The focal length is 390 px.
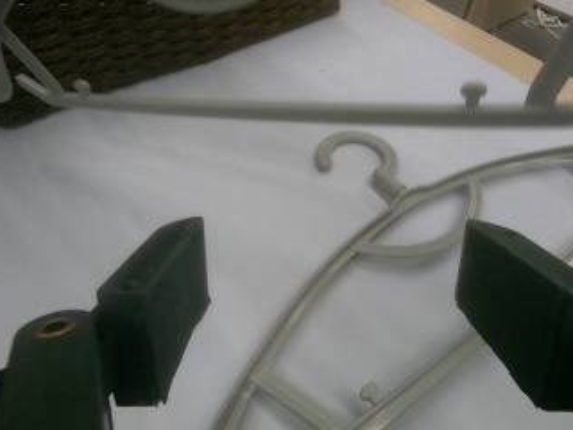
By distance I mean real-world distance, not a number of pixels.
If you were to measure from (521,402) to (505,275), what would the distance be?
0.173 m

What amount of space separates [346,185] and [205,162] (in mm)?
112

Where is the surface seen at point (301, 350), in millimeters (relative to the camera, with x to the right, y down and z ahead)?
(9, 77, 221)

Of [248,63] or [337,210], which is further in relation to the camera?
[248,63]

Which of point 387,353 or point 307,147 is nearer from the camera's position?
point 387,353

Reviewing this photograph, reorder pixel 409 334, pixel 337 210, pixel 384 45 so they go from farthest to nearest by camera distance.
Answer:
pixel 384 45
pixel 337 210
pixel 409 334

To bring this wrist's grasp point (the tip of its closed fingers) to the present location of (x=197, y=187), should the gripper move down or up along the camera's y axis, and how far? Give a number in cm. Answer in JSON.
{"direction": "up", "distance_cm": 2.7}

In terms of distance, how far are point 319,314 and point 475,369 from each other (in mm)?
93

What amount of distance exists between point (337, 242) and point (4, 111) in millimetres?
279

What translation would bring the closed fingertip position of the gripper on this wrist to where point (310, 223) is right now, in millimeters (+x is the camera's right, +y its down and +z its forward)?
(5, -1, 164)

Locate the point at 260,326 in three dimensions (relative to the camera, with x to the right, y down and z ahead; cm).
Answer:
(-1.5, 6.6, 22.9)

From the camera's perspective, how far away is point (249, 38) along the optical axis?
405 mm

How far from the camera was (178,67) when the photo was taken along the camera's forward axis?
0.375 m

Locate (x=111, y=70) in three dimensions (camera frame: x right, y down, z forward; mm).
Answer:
(-151, -125, 340)

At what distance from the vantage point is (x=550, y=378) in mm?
70

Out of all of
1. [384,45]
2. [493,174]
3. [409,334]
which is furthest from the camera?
[384,45]

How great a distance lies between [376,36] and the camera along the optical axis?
433mm

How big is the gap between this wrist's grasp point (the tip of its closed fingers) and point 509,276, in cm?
4.8

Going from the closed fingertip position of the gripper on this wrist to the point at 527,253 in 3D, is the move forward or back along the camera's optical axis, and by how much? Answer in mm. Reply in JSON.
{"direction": "back", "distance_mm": 33}

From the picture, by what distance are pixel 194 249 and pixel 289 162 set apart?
0.742 feet

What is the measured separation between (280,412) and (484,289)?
14.8cm

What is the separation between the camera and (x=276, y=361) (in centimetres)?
21.7

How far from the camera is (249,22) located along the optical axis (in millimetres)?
393

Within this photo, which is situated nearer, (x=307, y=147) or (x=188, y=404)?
(x=188, y=404)

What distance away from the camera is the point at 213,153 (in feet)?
1.032

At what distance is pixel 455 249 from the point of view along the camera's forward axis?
0.265m

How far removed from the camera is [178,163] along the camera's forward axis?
306 millimetres
